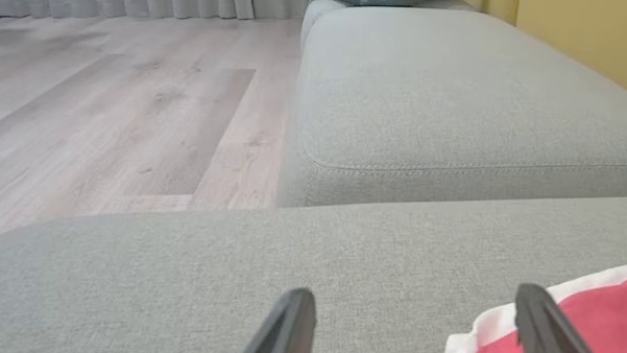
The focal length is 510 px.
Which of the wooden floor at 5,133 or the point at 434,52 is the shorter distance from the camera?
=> the point at 434,52
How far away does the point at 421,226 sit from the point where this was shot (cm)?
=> 36.9 centimetres
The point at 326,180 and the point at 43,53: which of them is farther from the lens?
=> the point at 43,53
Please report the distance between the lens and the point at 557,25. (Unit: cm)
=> 119.4 centimetres
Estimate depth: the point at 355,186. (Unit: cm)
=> 56.8 centimetres
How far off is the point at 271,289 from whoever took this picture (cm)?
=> 30.0 centimetres
